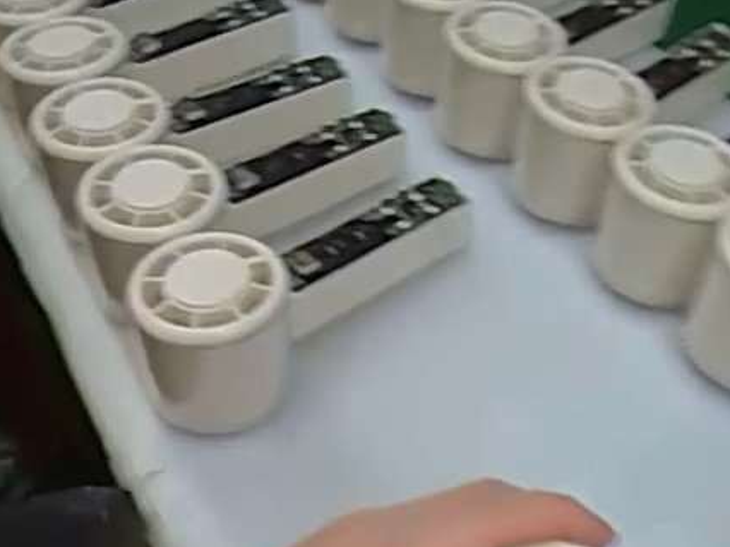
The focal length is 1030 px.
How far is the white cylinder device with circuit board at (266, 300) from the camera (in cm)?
42.1
